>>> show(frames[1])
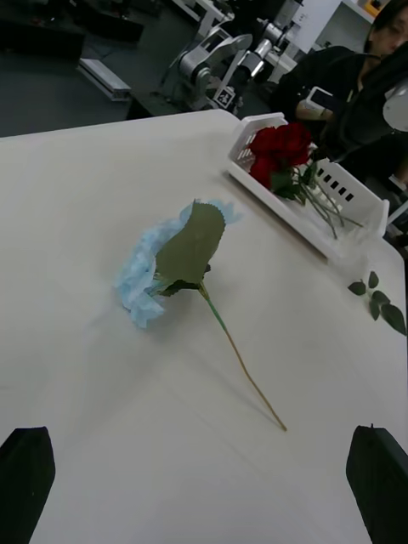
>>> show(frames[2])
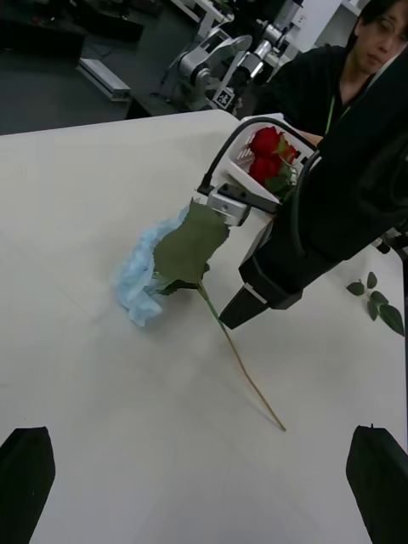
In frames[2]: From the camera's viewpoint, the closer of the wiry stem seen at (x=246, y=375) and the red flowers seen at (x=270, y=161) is the wiry stem.
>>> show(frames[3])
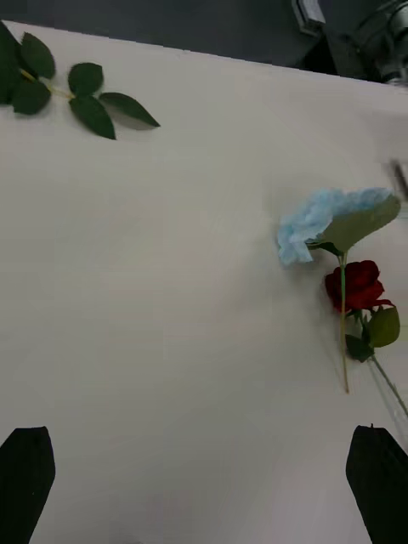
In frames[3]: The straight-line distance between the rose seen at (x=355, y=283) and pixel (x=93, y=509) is 40.0 cm.
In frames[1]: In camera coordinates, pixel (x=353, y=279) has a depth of 72.9 cm.
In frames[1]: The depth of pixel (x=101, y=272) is 40.3 cm.
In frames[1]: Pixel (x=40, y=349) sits 31.1 cm from the camera.
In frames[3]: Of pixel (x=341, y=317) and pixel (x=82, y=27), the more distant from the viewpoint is pixel (x=82, y=27).
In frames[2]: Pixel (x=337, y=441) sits 41.6 cm from the camera.
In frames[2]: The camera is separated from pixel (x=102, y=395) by 31.1 cm.
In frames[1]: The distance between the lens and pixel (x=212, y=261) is 52.3 cm.
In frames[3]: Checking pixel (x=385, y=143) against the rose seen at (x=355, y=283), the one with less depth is the rose seen at (x=355, y=283).
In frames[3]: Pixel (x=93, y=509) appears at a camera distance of 27.2 cm.
